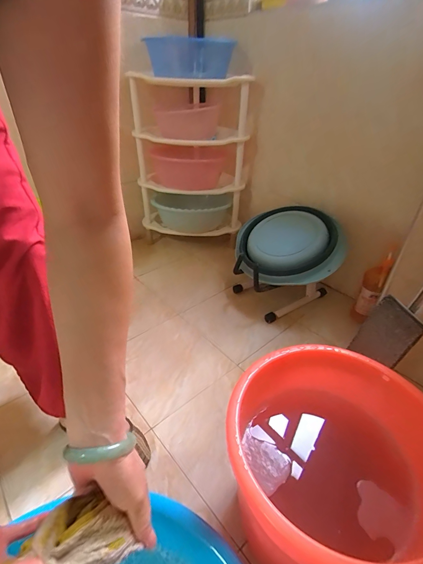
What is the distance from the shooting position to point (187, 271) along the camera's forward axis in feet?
4.31

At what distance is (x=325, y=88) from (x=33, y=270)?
3.686ft

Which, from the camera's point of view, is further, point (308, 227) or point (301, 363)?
point (308, 227)

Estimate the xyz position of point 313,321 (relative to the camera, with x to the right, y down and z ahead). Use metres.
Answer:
(0.354, 0.138, 1.039)

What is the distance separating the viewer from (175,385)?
0.85 metres

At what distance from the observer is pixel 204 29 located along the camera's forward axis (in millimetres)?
1197

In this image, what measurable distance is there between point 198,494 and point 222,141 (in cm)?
112.3

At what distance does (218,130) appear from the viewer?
128.0 cm

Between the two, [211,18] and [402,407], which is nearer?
[402,407]

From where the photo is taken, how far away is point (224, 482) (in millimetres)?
619

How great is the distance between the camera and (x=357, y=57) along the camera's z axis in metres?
0.89

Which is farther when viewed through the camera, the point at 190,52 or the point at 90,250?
the point at 190,52

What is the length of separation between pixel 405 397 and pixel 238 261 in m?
0.68

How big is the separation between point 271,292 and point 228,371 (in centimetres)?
39.9

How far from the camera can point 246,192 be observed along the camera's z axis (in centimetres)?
138.6

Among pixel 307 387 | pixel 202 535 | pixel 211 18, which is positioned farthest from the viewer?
pixel 211 18

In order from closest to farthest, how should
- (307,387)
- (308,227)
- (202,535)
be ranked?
(202,535) → (307,387) → (308,227)

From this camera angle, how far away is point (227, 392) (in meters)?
0.81

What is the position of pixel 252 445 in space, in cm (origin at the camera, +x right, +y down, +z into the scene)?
(6.8, 27.3, 49.8)

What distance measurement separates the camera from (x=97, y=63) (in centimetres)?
18.2

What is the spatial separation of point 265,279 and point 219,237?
1.595 feet

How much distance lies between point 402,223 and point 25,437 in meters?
1.10

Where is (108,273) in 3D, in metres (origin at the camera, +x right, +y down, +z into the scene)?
(-0.095, -0.008, 0.274)
